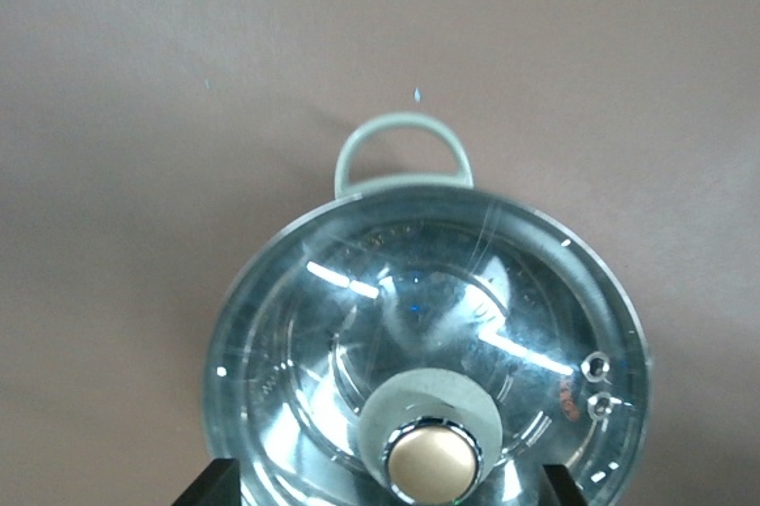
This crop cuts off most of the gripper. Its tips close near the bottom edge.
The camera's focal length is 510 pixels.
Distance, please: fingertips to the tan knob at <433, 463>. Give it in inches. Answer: 2.2 inches
